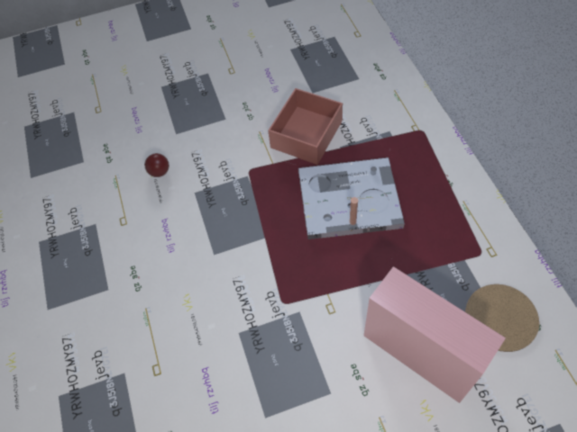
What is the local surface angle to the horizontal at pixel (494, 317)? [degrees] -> 0
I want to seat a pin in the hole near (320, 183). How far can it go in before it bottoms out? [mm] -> 7
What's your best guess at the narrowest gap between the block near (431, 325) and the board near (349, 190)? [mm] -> 133
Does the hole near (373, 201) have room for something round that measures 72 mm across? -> No.
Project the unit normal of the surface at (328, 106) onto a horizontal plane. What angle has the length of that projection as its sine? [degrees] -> 90
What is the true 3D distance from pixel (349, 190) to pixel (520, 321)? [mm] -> 334
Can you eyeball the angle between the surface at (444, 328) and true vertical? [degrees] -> 90
